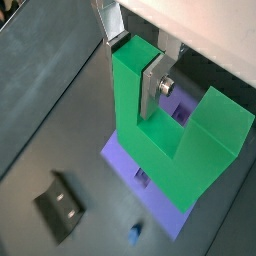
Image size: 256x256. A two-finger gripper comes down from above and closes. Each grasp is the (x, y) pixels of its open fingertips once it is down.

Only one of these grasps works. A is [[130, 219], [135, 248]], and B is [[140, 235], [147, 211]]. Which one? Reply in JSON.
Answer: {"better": "A", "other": "finger_hits_object"}

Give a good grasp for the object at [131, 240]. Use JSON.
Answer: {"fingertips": [[127, 224], [142, 241]]}

